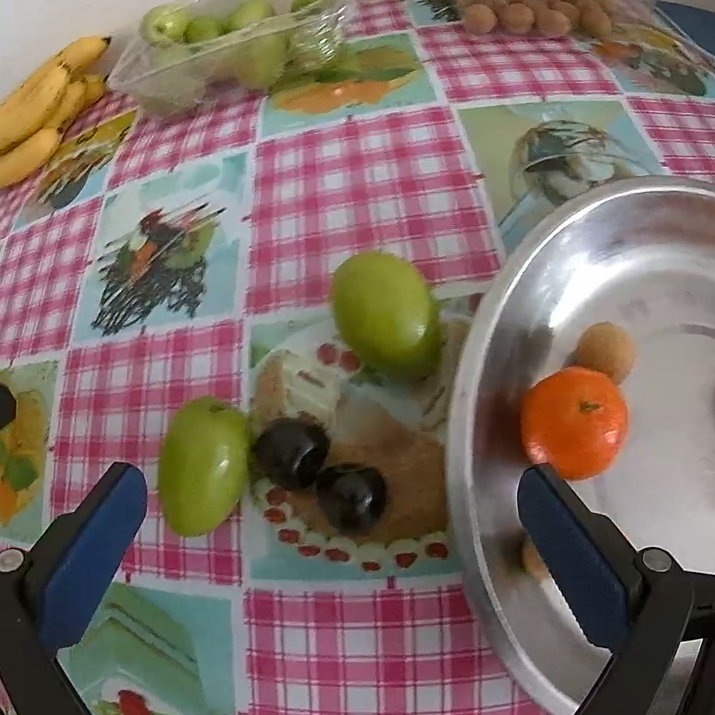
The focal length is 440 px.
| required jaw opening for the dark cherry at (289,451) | 27 mm |
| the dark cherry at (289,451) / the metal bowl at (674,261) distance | 196 mm |
